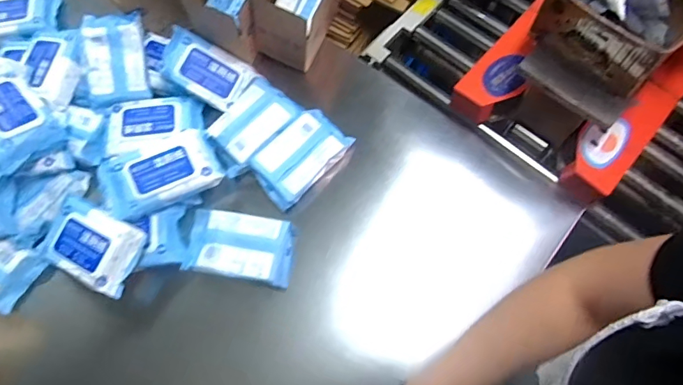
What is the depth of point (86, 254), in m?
0.685
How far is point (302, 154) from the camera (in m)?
0.757
